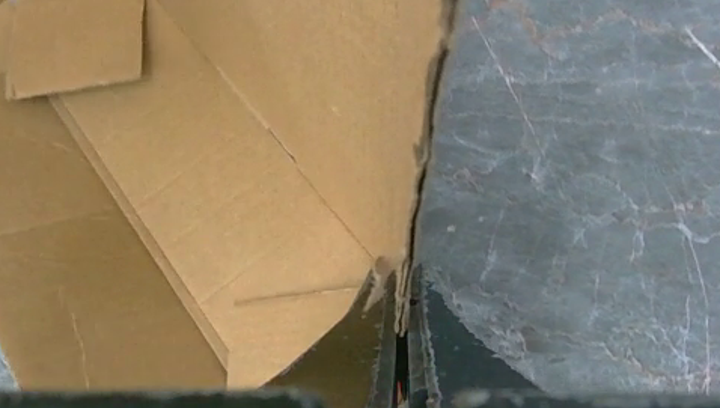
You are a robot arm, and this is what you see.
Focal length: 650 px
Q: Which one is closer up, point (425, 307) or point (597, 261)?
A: point (425, 307)
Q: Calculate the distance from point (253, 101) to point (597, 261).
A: 14.8 centimetres
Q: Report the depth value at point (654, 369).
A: 21.8 centimetres
